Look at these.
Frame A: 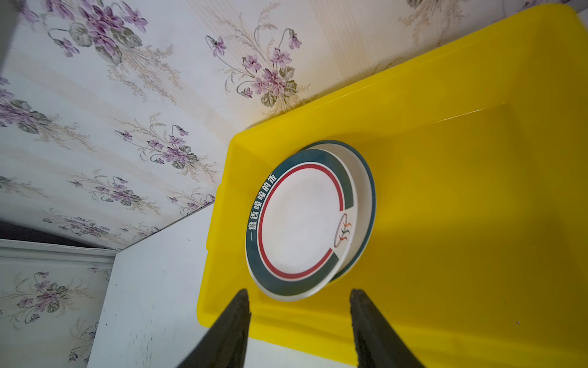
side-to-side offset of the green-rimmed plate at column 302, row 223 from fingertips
Right 0.4 inches
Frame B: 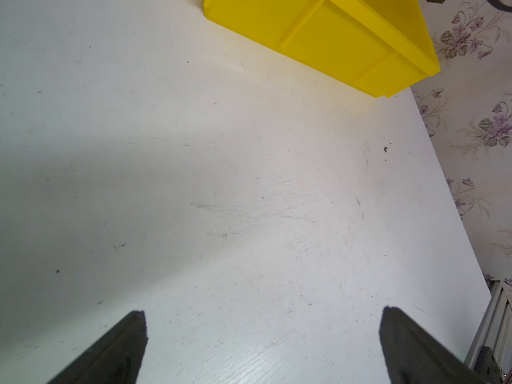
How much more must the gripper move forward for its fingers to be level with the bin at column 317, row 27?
10.2 inches
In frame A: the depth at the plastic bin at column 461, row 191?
8.8 inches
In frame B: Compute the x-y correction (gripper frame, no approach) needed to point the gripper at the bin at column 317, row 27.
Right 2.5 inches and up 4.5 inches
